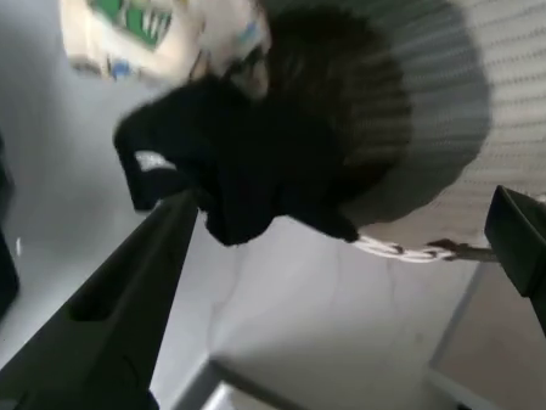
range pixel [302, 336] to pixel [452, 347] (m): 0.430
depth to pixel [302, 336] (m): 0.846
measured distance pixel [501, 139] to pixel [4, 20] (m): 0.723
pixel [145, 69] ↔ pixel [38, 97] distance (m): 0.446
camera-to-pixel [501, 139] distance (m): 0.542
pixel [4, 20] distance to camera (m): 0.588
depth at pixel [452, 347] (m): 0.974
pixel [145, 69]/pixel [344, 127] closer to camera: pixel [145, 69]
